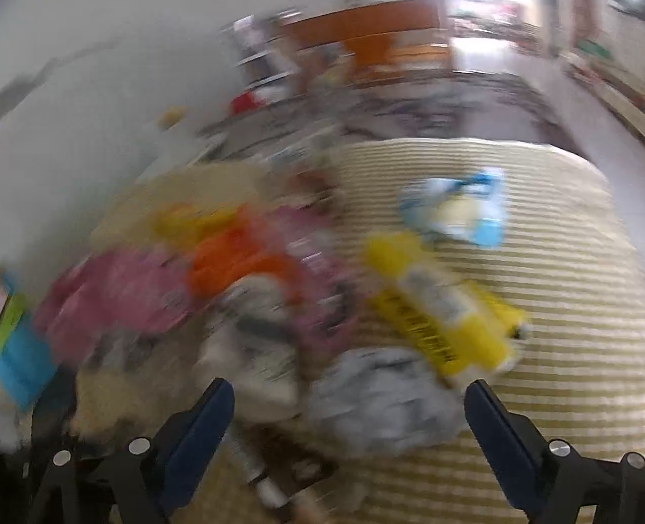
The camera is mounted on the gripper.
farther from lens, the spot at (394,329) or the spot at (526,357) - the spot at (394,329)
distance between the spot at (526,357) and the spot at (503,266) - 7.8 cm
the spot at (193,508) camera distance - 15.9 cm
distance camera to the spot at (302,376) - 20.7 cm
